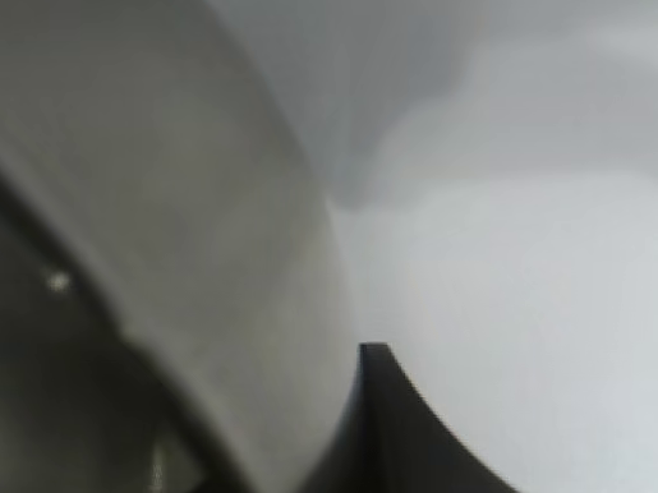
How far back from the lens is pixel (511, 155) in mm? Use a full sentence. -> The distance from the camera to pixel (511, 155) is 176 mm.
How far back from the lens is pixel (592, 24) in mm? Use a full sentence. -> The distance from the camera to pixel (592, 24) is 159 mm.
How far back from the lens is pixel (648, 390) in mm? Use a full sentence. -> The distance from the camera to pixel (648, 390) is 188 mm.
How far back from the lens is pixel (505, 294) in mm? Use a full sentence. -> The distance from the camera to pixel (505, 294) is 191 mm.
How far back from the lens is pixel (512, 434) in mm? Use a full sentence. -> The distance from the camera to pixel (512, 434) is 205 mm.
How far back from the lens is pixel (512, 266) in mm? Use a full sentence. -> The distance from the camera to pixel (512, 266) is 187 mm.
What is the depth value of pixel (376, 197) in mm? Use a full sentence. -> The estimated depth of pixel (376, 197) from the camera is 192 mm.
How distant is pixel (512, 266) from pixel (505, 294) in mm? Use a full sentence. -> As the crow flies, pixel (505, 294) to pixel (512, 266) is 9 mm.
